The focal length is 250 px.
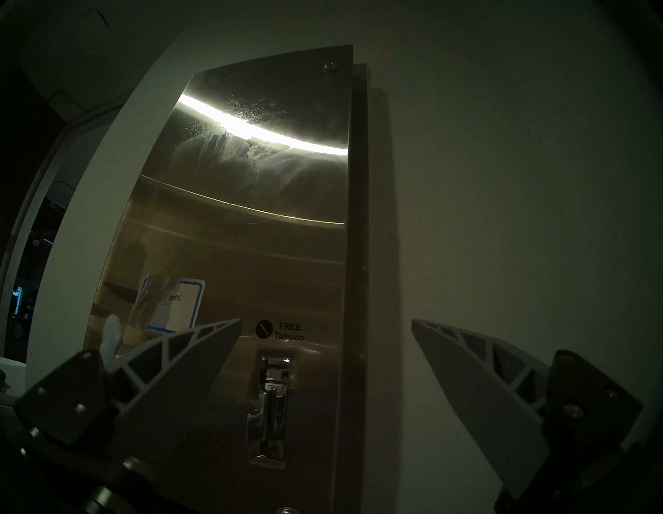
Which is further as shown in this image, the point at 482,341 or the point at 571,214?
the point at 571,214

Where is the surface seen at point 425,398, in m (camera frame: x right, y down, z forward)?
(0.091, 0.133, 0.218)

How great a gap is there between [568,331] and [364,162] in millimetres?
313

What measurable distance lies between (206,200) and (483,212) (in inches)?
12.94

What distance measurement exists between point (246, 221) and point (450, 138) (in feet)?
0.985

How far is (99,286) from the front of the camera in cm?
26.7

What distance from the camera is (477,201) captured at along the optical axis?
0.293m

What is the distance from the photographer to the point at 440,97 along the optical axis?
374 millimetres

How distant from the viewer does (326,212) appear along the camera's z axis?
254 millimetres

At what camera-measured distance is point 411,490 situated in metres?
0.184

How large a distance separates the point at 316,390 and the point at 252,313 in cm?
8.7

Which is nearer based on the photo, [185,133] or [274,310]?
[274,310]

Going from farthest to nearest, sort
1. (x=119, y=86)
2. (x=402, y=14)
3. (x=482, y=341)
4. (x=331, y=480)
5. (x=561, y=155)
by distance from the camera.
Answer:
(x=119, y=86)
(x=402, y=14)
(x=561, y=155)
(x=331, y=480)
(x=482, y=341)

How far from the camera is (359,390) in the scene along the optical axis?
22.8 centimetres

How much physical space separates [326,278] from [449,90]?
0.390 m

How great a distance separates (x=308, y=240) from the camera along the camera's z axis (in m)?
0.245

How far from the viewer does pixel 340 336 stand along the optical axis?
20.6 cm

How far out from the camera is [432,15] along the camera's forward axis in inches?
19.93

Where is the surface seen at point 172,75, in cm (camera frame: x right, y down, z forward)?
(-39.9, -46.2, 55.6)

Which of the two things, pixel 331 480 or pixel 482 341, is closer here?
pixel 482 341

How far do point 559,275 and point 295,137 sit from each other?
1.136 feet

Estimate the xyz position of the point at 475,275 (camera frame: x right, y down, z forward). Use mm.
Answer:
(158, 22, 258)

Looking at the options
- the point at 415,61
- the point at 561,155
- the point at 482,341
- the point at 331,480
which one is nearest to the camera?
the point at 482,341
